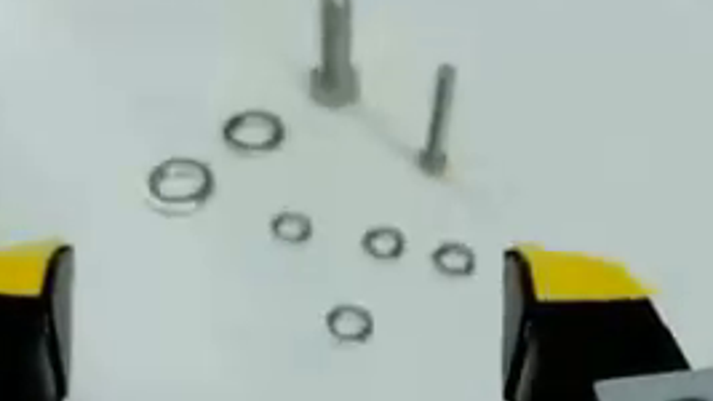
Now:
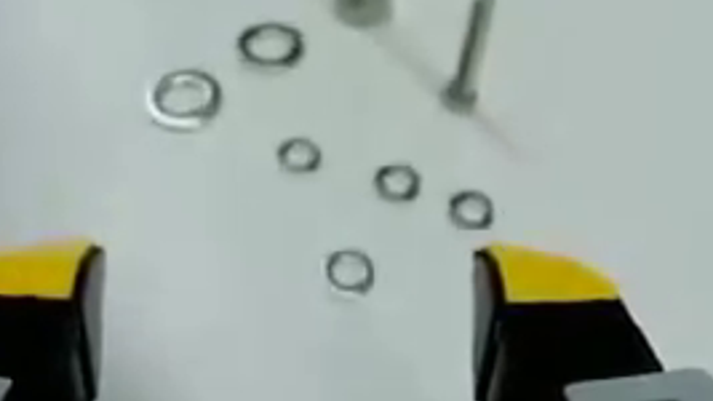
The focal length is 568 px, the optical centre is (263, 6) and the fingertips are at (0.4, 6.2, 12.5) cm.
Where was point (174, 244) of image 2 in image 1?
[184, 314]
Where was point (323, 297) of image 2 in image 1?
[323, 350]
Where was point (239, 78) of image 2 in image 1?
[227, 163]
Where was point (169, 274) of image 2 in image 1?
[173, 342]
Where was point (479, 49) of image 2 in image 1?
[446, 119]
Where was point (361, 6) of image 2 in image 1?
[334, 89]
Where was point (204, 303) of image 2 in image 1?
[217, 364]
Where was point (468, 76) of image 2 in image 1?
[439, 143]
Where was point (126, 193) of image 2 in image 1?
[128, 271]
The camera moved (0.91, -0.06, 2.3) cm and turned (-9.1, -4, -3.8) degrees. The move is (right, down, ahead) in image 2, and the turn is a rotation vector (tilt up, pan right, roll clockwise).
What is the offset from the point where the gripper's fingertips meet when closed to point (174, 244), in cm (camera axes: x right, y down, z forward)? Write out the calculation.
Same point in image 1: (184, 314)
Lens distortion: too large to triangulate
Depth by eye ≈ 19.8 cm
Right of the camera ≈ -3.3 cm
Down from the camera ≈ 8.9 cm
Offset = (right, down, depth) − fingertips = (-3.3, 8.9, 19.8) − (0.4, 6.2, 12.5) = (-3.7, 2.7, 7.3) cm
Is that point where the fingertips would close? no
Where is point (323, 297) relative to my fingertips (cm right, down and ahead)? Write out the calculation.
Same point in image 1: (323, 350)
Lens distortion: too large to triangulate
Depth by eye ≈ 17.8 cm
Right of the camera ≈ 2.1 cm
Down from the camera ≈ 10.1 cm
Offset = (right, down, depth) − fingertips = (2.1, 10.1, 17.8) − (0.4, 6.2, 12.5) = (1.7, 3.9, 5.3) cm
Is that point where the fingertips would close? no
